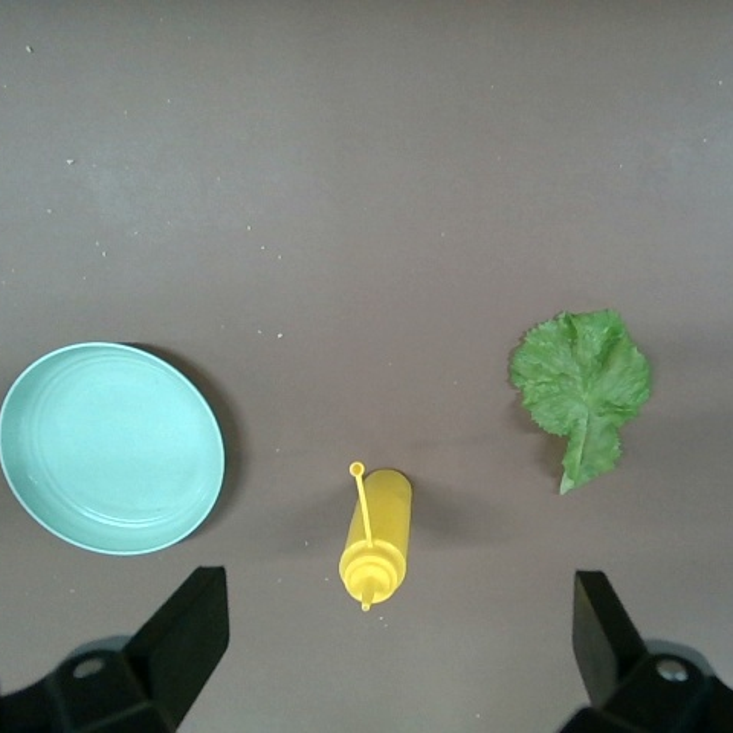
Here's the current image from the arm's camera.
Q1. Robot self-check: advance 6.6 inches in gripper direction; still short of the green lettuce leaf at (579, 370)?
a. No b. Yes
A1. b

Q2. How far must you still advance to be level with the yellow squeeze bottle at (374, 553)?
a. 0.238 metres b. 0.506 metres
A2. a

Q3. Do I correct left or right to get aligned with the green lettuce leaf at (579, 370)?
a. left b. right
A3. b

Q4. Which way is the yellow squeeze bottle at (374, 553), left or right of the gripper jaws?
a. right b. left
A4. b

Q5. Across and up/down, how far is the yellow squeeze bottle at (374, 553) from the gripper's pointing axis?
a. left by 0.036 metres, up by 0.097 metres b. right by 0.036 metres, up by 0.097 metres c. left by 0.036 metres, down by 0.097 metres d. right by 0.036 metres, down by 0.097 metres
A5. c

